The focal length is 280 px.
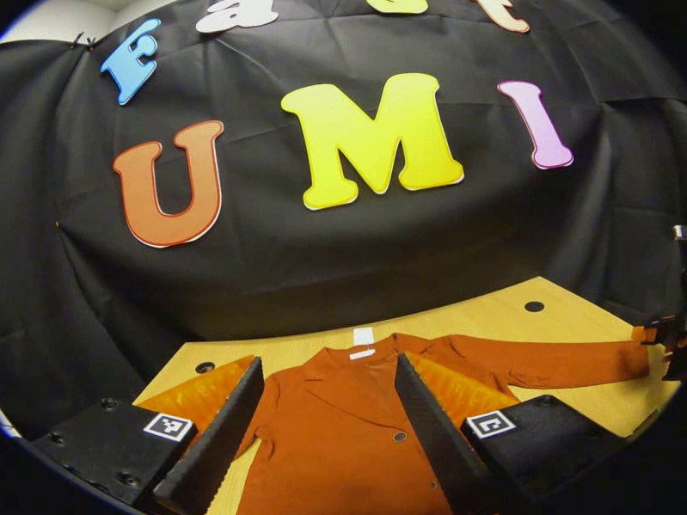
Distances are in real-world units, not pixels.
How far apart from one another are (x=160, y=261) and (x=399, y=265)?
57.6 cm

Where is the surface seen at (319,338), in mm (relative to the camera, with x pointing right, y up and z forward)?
(-59, -231, 662)

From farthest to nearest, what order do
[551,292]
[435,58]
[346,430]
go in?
[551,292]
[435,58]
[346,430]

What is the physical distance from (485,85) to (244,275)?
0.780 m

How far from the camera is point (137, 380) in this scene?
0.592m

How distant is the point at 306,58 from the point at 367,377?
775 millimetres

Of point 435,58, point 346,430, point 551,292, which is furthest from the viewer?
point 551,292

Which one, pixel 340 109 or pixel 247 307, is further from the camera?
pixel 247 307

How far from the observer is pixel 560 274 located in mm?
677

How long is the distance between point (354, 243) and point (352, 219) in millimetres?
59

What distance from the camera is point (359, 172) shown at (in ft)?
1.765

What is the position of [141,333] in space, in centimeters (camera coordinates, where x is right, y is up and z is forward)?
(-60.2, -26.7, 63.4)

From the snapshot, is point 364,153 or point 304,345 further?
point 304,345

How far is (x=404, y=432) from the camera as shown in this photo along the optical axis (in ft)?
1.018

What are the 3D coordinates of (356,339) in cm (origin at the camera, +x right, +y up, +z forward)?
(3.2, -22.1, 62.9)

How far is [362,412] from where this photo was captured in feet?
1.229

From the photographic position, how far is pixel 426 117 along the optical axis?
0.505 m

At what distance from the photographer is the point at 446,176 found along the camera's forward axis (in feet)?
1.791

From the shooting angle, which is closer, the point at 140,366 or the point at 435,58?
the point at 435,58

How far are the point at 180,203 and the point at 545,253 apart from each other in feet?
3.212

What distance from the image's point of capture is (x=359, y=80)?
0.484 m

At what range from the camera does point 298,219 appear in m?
0.559

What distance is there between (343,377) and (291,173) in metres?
0.476
